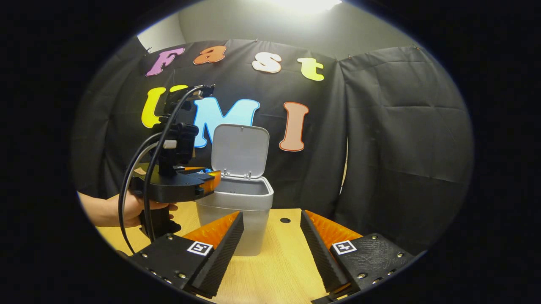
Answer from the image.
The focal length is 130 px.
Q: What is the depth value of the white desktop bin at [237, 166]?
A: 0.472 m
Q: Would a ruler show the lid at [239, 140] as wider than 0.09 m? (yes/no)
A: Yes
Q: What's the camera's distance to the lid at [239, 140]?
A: 0.450 m
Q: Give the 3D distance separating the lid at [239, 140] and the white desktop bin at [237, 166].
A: 0.104 m
